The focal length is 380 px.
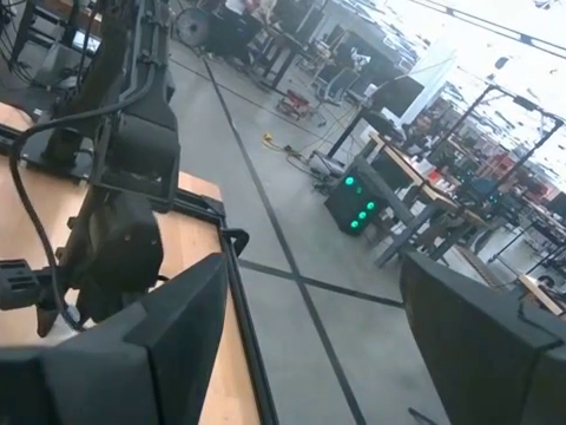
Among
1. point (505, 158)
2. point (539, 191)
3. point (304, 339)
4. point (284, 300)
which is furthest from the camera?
point (539, 191)

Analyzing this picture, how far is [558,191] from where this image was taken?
167.71 inches

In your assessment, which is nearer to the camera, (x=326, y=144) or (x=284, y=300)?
(x=284, y=300)

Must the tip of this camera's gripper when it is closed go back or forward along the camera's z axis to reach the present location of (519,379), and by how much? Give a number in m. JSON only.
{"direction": "back", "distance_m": 0.047}

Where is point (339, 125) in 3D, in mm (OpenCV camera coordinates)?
(788, -1228, 5407)

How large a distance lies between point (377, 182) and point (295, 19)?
2.958 m

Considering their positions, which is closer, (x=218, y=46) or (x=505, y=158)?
(x=505, y=158)

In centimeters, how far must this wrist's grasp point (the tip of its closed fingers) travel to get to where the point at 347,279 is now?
317.3

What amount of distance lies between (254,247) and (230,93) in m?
3.222

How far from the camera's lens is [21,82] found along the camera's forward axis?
7.386ft

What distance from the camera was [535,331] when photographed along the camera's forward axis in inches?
2.51

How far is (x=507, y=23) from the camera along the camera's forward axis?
15.029ft

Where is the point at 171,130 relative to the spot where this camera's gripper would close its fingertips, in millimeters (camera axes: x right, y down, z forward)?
(-122, -103, 280)

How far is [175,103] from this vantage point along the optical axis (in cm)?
404.9

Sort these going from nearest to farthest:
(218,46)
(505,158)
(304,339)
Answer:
(304,339) → (505,158) → (218,46)

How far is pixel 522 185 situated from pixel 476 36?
1.986 meters

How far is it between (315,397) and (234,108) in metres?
3.894

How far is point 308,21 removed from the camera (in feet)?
17.681

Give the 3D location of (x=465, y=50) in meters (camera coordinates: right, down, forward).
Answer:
(2.299, -2.049, 4.838)

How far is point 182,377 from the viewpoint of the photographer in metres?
0.072

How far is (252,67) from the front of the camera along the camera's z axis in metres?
5.648

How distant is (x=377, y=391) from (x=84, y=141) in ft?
7.218

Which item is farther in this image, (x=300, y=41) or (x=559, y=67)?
(x=300, y=41)

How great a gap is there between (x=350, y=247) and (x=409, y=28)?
325.4cm

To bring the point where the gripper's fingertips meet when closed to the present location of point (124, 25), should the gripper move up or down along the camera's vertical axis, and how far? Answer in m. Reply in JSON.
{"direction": "up", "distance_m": 0.257}

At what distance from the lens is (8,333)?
0.462 metres

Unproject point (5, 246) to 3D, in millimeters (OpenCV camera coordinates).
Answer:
(-415, 50, 550)
